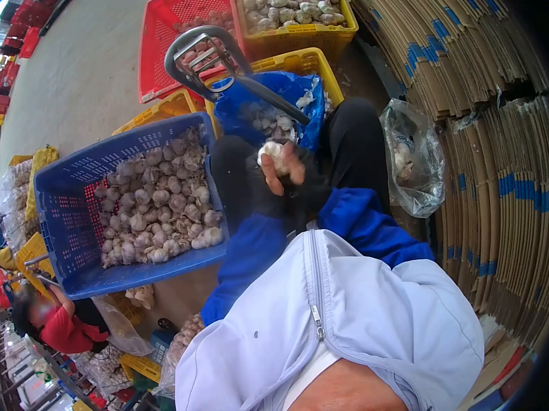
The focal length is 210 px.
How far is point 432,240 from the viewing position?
70.6 centimetres

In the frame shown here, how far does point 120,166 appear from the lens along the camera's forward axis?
55.7 centimetres

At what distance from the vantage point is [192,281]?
1.04 meters

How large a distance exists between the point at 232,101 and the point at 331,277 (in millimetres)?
475

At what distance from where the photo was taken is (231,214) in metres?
0.47

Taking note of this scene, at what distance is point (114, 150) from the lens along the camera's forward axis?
18.70 inches

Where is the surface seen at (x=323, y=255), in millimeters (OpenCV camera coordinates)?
(61, 62, 253)

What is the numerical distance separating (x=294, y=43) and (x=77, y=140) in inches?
66.43

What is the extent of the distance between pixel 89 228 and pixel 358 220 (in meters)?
0.89

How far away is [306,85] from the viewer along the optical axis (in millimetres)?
459

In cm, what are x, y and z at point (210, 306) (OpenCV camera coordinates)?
(-11.2, 18.4, 33.8)

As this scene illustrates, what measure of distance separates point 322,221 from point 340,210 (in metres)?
0.04

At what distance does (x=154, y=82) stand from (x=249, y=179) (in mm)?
693

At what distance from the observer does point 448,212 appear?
1.872ft

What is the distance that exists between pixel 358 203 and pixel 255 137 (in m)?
0.34

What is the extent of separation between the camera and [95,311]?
2.760 feet

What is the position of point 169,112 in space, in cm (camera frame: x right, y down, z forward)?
(-37.9, -34.5, 65.4)

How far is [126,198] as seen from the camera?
0.60 meters
